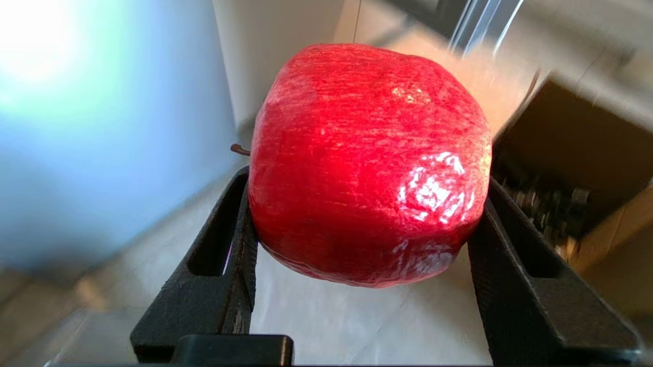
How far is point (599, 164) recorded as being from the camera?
102.8 cm

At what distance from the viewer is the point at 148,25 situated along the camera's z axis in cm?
64.7

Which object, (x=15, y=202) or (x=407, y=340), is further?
(x=407, y=340)

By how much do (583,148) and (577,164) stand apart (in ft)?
0.20

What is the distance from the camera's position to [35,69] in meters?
0.56

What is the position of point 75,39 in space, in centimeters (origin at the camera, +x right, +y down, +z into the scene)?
(-42.1, -24.2, 57.3)

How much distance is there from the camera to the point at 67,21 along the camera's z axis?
0.55 m

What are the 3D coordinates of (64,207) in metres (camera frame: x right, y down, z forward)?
(-0.573, 0.054, 0.749)

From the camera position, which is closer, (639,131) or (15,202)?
(15,202)

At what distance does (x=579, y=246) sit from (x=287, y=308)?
97.9 centimetres

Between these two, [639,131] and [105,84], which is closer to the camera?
[105,84]

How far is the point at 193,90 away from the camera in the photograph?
2.684 feet

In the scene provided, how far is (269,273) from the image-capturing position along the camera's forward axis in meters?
1.03

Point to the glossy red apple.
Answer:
(369, 162)

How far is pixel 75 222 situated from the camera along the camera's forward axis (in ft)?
2.60

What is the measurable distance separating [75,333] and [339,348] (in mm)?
701

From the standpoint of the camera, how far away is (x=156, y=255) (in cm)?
102.3

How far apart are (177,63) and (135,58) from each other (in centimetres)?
9.1
